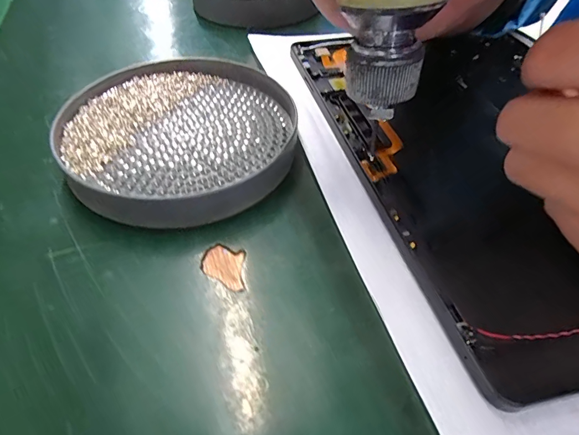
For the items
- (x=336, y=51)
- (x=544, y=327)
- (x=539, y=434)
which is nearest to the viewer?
(x=539, y=434)

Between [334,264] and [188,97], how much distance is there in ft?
0.417

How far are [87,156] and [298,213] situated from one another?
10.1 cm

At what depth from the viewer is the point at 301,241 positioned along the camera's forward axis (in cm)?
15.5

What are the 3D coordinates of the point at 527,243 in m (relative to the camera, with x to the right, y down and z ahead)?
(0.100, 0.011, 0.167)

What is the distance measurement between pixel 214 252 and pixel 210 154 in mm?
52

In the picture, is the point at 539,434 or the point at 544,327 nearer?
the point at 539,434

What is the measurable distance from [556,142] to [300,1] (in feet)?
0.746

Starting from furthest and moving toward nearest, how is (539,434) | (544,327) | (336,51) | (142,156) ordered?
(336,51), (142,156), (544,327), (539,434)

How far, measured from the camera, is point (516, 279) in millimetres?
160

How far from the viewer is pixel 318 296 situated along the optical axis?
0.139 metres

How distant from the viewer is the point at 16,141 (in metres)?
0.189

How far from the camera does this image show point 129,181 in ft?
0.533

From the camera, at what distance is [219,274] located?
0.145 meters

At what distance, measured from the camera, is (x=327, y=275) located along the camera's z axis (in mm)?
146

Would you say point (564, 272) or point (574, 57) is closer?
point (574, 57)

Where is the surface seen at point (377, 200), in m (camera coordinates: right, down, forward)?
(0.040, -0.008, 0.177)

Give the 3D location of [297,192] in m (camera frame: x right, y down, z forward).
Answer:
(0.003, -0.011, 0.172)

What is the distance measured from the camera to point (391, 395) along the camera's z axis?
119 mm

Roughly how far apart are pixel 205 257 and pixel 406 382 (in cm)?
8.4

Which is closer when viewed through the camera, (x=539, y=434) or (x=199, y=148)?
(x=539, y=434)

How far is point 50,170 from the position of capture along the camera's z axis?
17.7cm

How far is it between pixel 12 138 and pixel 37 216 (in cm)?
6.4
